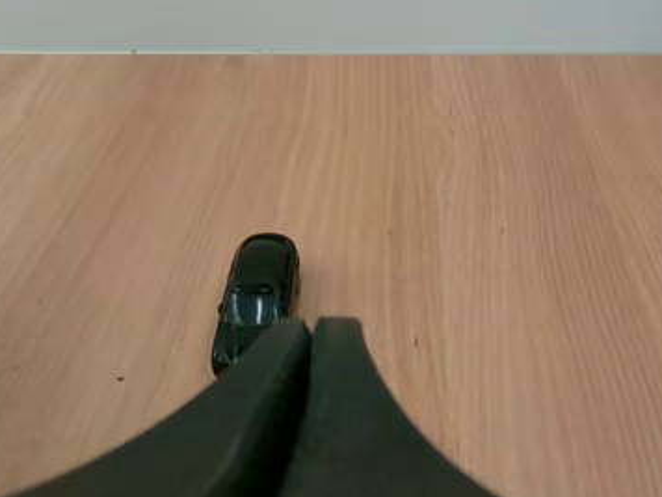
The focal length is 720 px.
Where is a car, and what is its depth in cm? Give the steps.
Location: (257, 298)
Endpoints: (222, 298), (293, 313)
Size in the image = √((293 - 222)² + (313 - 298)²) = 73 px
Real size ≈ 2.8 cm
Depth = focal length × real size / size in the image = 720 × 2.8 / 73 = 27.6 cm
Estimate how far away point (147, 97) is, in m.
0.442
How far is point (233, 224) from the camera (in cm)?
34.3
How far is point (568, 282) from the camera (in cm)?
31.2
